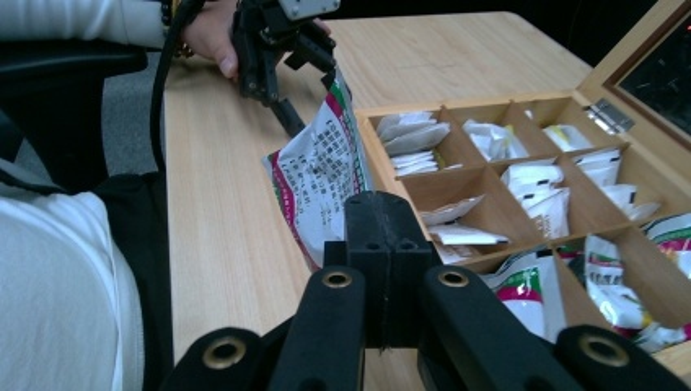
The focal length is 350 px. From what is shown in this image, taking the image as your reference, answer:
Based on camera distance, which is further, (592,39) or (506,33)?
(592,39)

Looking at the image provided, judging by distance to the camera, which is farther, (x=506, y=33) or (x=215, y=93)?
(x=506, y=33)

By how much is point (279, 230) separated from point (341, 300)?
0.758 feet

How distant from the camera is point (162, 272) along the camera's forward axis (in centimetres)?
30.3

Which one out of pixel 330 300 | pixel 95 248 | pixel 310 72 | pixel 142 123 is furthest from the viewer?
pixel 142 123

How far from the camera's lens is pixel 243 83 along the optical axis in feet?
1.059

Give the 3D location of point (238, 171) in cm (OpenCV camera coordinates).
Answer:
(-9.8, -2.3, 32.8)

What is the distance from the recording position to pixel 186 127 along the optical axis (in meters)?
0.360

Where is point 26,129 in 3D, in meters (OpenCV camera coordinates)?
(-0.355, -0.075, 0.393)

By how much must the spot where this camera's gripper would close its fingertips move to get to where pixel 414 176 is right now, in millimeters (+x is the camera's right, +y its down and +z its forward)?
(39, -22, 127)

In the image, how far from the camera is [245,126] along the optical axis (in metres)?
0.370

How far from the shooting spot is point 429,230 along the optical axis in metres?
0.250

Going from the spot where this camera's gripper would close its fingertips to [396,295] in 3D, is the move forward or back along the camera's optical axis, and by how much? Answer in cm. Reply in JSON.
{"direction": "back", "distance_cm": 3.3}

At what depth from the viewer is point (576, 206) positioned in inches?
10.44

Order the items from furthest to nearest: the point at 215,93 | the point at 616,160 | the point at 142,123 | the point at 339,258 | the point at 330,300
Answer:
1. the point at 142,123
2. the point at 215,93
3. the point at 616,160
4. the point at 339,258
5. the point at 330,300

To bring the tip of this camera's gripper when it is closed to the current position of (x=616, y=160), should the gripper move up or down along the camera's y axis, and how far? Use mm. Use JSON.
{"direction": "up", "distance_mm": 38}

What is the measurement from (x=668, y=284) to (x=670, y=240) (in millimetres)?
41

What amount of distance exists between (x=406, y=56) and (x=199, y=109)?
29.3cm

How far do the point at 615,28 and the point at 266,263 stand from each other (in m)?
1.684

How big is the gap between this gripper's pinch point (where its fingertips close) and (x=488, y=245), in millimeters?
150

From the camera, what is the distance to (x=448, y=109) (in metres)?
0.290

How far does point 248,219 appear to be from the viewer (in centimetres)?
29.5

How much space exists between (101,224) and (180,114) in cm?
14.1

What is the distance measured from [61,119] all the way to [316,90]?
29.3cm

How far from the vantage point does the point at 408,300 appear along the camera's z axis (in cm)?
8.0

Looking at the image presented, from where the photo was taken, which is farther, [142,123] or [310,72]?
[142,123]

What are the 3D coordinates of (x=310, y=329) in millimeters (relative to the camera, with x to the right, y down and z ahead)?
(-5, 22, 58)
